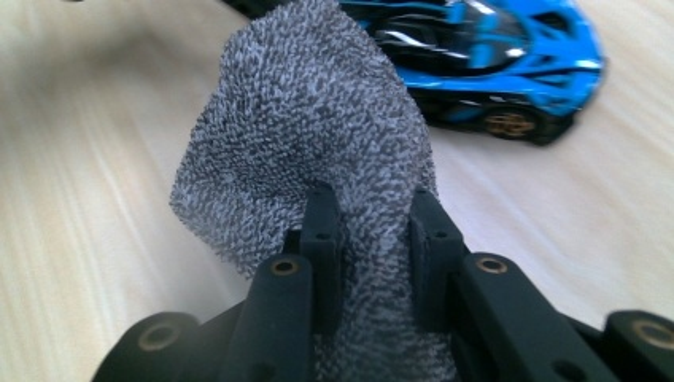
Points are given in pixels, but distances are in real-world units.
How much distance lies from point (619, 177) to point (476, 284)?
120 mm

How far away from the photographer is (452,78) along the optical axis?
0.139m

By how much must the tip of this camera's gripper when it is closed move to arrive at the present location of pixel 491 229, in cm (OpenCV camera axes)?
(5.5, 0.7, 2.9)

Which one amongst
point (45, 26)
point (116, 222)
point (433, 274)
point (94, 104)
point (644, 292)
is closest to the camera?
point (433, 274)

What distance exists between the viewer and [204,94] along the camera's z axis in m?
0.191

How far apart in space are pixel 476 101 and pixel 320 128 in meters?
0.084

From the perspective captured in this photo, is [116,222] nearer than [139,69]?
Yes

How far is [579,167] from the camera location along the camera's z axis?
143mm

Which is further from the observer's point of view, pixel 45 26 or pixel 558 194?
pixel 45 26

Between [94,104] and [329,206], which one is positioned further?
[94,104]

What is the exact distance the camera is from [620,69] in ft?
0.506

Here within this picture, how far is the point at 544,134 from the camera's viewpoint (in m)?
0.141

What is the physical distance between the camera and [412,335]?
7.5 cm

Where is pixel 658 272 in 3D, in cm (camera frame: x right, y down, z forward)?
(11.9, 3.0, 12.6)

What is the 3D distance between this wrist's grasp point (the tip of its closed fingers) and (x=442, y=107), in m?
0.068

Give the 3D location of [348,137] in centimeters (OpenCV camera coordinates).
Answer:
(0.3, -1.3, 8.4)

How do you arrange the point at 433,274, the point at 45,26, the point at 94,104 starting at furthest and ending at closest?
1. the point at 45,26
2. the point at 94,104
3. the point at 433,274

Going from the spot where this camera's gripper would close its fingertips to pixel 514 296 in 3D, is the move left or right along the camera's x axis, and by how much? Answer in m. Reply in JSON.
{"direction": "right", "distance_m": 0.022}

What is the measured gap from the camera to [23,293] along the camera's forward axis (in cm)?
16.9

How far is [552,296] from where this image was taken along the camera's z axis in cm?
12.9

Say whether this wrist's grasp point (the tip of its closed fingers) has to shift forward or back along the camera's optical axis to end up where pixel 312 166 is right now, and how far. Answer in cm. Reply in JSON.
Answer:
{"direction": "back", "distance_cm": 2.4}

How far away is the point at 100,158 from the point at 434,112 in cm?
17.8

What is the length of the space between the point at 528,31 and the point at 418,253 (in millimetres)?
122

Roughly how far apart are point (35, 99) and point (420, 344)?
0.864ft

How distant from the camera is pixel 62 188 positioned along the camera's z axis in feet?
0.612

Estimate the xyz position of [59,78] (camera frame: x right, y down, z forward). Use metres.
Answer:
(-0.174, -0.071, 0.215)
